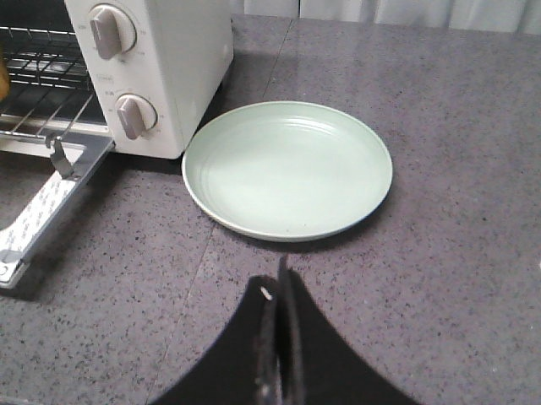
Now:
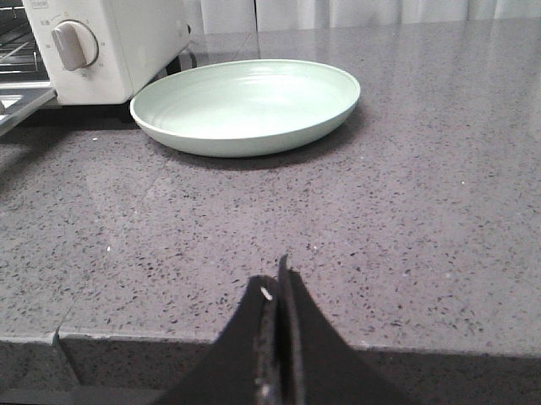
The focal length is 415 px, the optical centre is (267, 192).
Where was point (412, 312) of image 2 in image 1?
out of view
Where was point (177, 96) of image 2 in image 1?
[221, 140]
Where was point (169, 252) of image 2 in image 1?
hidden
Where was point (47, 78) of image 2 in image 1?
[105, 123]
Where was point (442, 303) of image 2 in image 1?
out of view
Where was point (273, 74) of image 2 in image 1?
[311, 118]
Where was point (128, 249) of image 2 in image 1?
[186, 340]
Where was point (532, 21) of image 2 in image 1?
out of view
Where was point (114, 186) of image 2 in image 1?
[169, 256]
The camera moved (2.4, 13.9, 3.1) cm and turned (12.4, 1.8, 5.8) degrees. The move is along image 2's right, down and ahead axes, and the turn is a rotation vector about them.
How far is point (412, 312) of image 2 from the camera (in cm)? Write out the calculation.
Same point in image 1: out of view, so can't triangulate
Depth by eye ≈ 18.2 cm
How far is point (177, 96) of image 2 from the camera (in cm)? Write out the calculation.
Same point in image 1: (221, 140)
Lens distortion: small
With the camera's turn undone = (221, 140) rotated by (-12.4, -1.8, -5.8) degrees = (207, 236)
Parallax in y = 236 − 96 = 140 px
Pixels from centre = 236 − 192 = 44 px
Depth = (focal length × move down − pixels from centre × move ahead) ÷ parallax = (415 × 13.9 − 44 × 3.1) ÷ 140 = (5768.5 − 136.4) ÷ 140 = 5632.1 ÷ 140 = 40.2 cm
